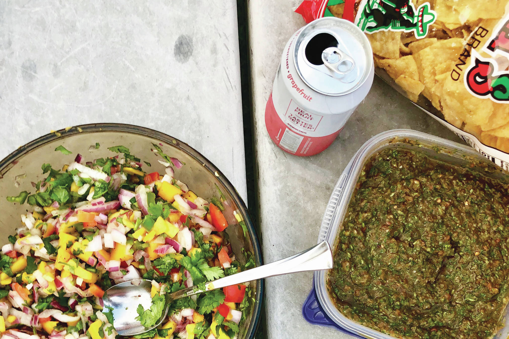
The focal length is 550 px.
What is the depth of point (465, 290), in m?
0.46
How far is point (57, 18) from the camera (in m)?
0.51
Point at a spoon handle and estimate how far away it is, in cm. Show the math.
Pixel: (271, 270)
Edges: (170, 296), (332, 253)
Size in the image = sqrt((332 - 170)**2 + (296 - 253)**2) = 168 px
Actual size ~ 11.6 cm
Depth = focal length * actual size / size in the image = 550 * 11.6 / 168 = 38.0 cm
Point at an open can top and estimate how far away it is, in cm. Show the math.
Pixel: (333, 56)
Edges: (302, 29), (363, 83)
Size in the image = sqrt((363 - 302)**2 + (83 - 29)**2) = 81 px
Actual size ~ 5.7 cm
Depth = focal length * actual size / size in the image = 550 * 5.7 / 81 = 38.7 cm
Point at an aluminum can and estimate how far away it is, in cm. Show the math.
Pixel: (318, 85)
Edges: (287, 152), (348, 22)
Size in the image = sqrt((348 - 287)**2 + (152 - 22)**2) = 144 px
Actual size ~ 10.1 cm
Depth = focal length * actual size / size in the image = 550 * 10.1 / 144 = 38.6 cm
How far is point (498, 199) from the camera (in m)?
0.47
